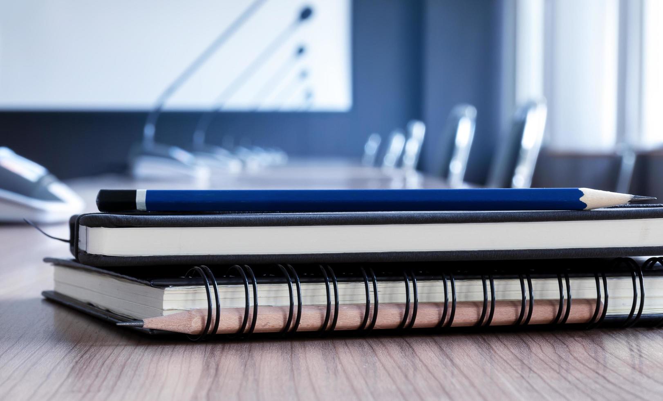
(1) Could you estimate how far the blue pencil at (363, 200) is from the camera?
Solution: ~318 mm.
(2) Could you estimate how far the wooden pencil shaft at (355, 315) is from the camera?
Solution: ~316 mm.
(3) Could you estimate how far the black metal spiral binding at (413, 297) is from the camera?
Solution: ~321 mm.
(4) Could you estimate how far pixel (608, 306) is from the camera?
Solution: ~329 mm.
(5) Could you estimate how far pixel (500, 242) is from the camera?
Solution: ~316 mm.
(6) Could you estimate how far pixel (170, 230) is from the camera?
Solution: ~306 mm.
